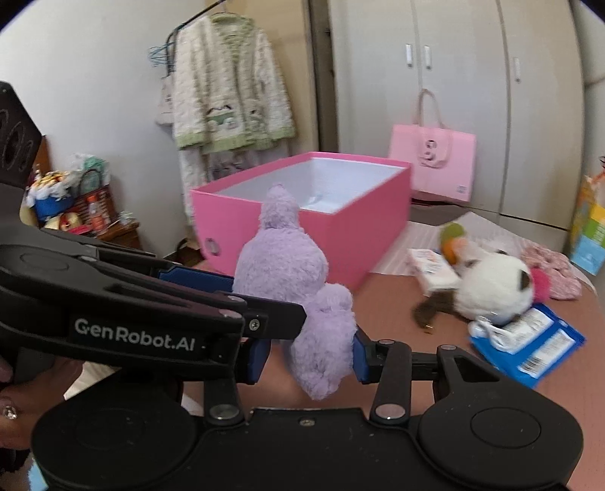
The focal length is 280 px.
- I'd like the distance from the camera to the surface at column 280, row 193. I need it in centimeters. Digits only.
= 15.7
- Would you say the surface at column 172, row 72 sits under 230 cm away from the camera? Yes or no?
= Yes
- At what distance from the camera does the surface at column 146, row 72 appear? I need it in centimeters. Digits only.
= 110.8
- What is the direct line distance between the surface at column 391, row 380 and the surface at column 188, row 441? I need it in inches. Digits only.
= 2.2
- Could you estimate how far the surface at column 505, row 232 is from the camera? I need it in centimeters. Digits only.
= 46.1
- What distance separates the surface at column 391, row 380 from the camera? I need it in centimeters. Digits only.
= 7.2
